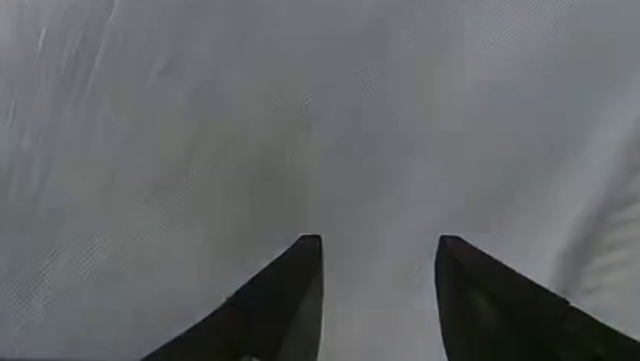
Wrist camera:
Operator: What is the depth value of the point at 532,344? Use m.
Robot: Around 0.063 m.
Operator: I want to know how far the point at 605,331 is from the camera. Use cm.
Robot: Around 6.4 cm.
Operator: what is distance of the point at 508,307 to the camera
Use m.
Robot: Around 0.071 m.
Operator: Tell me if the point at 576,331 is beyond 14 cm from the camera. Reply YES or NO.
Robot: NO.
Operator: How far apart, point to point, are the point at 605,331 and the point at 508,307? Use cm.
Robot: Around 1.2 cm.
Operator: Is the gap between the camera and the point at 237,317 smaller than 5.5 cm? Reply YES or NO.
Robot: NO.
